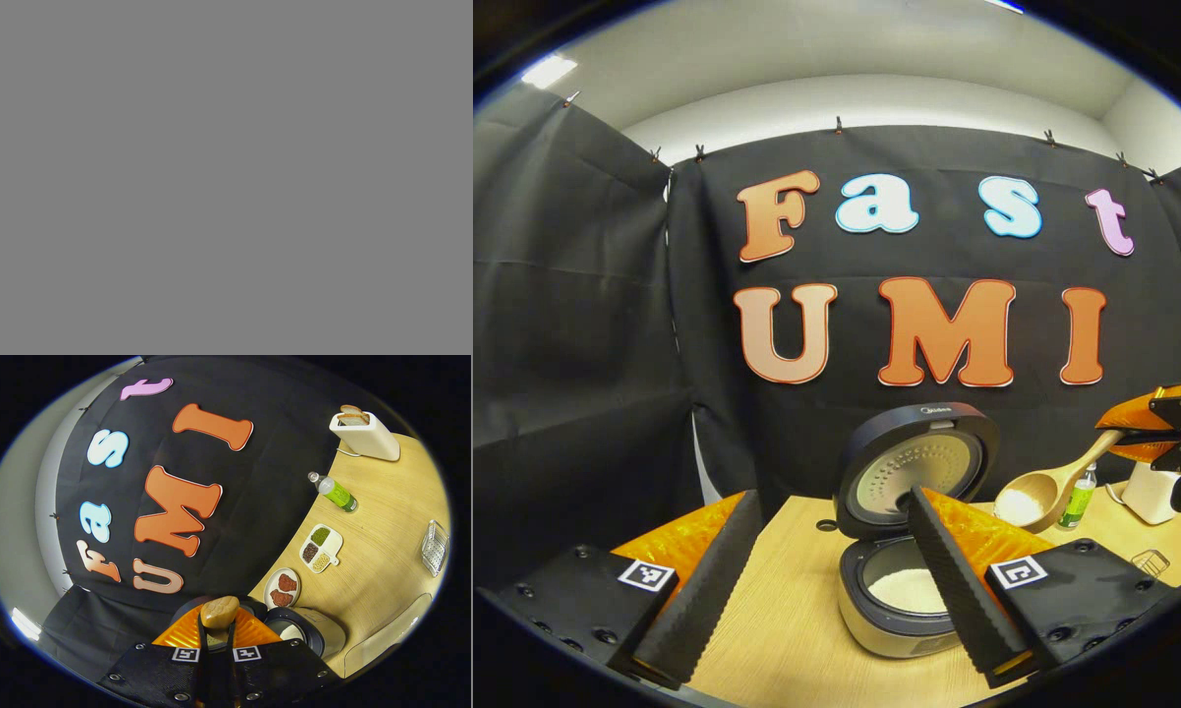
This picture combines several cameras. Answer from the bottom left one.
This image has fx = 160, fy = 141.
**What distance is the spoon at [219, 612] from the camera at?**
9.5 centimeters

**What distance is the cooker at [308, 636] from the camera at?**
20.4 centimeters

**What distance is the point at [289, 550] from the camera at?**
66.3 centimeters

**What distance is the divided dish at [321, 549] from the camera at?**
46.6 centimeters

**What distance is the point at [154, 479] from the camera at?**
50.0 centimeters

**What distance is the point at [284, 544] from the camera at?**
71.5 centimeters

